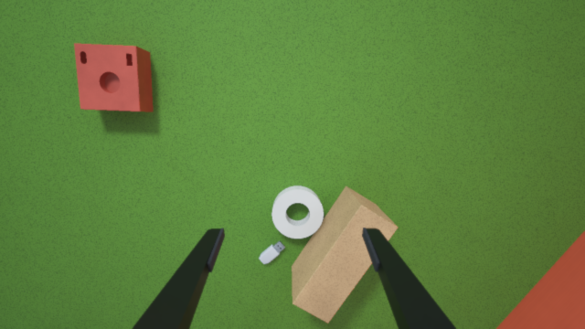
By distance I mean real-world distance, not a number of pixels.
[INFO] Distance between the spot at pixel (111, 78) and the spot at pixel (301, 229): 292 mm
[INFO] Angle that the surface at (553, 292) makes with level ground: 90 deg
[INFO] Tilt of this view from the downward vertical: 10 deg
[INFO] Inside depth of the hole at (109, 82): 10 mm
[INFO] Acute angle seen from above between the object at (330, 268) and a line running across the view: 58 deg
